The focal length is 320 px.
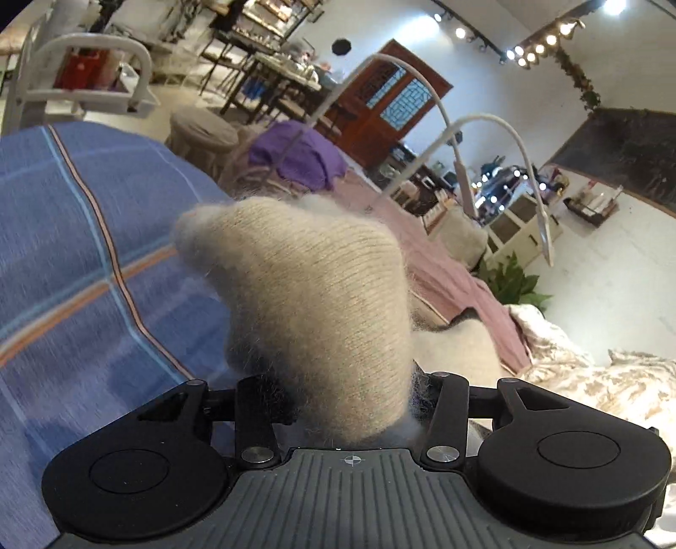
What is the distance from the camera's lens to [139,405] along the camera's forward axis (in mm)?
219

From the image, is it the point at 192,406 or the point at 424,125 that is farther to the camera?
the point at 424,125

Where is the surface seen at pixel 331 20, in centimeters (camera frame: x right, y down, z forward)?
(-29.9, -423.6, 370.0)

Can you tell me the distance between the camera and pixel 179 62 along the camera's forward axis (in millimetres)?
2125

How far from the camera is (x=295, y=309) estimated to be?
77mm

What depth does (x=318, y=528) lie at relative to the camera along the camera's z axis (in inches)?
1.61

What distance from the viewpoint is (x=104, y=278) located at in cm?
23.3

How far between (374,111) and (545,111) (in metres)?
2.685

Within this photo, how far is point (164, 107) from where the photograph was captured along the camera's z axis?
1972 millimetres

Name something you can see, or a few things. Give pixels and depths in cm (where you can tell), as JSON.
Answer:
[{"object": "fuzzy cream knitted sock", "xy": [313, 304], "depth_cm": 7.7}, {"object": "blue plaid bedspread", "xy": [85, 254], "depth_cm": 21.2}, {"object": "pink blanket", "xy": [444, 262]}]

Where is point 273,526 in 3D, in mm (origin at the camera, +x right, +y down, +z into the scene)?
(-13, 41, 41)

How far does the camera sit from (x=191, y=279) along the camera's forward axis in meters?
0.342

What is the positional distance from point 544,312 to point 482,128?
3.581m

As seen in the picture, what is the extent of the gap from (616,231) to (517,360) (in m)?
1.507

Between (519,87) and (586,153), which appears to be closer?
(586,153)

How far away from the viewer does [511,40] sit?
10.065 feet

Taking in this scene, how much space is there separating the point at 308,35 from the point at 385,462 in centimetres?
563.4

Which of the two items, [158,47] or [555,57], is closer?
[158,47]
